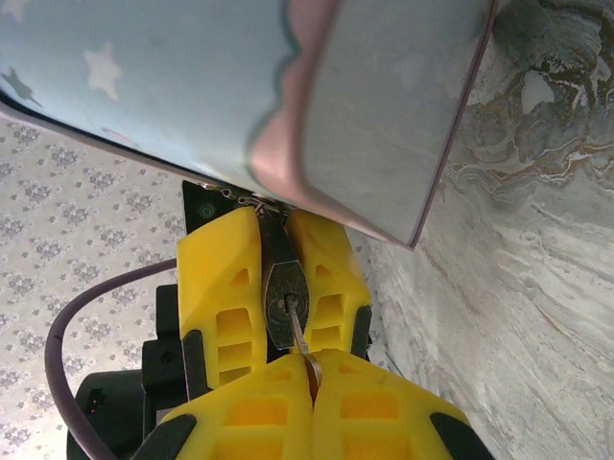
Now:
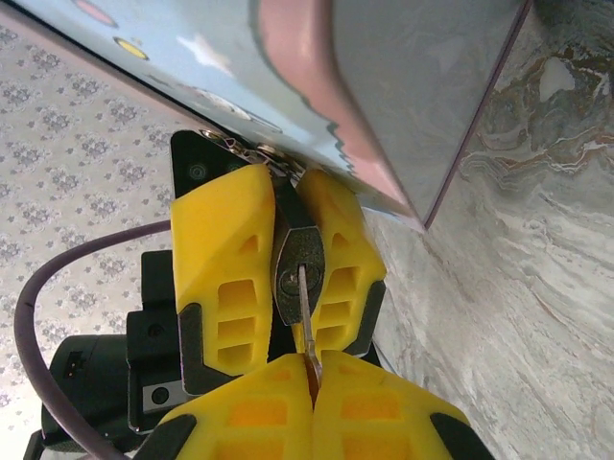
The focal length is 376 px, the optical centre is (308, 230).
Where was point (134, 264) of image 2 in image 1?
[145, 293]
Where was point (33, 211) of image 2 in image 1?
[45, 245]
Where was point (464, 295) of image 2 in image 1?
[470, 308]
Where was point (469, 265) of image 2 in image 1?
[472, 278]
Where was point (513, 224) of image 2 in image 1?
[510, 236]
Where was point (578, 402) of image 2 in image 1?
[590, 417]
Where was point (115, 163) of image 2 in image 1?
[122, 193]
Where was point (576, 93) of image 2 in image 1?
[556, 105]
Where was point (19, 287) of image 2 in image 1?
[35, 320]
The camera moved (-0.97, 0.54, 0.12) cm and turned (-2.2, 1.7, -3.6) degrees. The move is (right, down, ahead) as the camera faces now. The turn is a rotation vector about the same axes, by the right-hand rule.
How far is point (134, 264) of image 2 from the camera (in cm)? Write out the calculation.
Same point in image 1: (145, 293)
Lens distortion: small
Without the rotation = (145, 293) rotated by (2.2, -1.7, 3.6) degrees = (129, 268)
Parallax in x = 129 - 134 = -5 px, too small to triangulate
Depth ≈ 73.0 cm
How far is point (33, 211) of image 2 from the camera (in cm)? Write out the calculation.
Same point in image 1: (45, 245)
Lens distortion: small
Without the rotation = (45, 245) rotated by (2.2, -1.7, 3.6) degrees = (28, 213)
Parallax in x = 28 - 33 = -5 px, too small to triangulate
Depth ≈ 71.8 cm
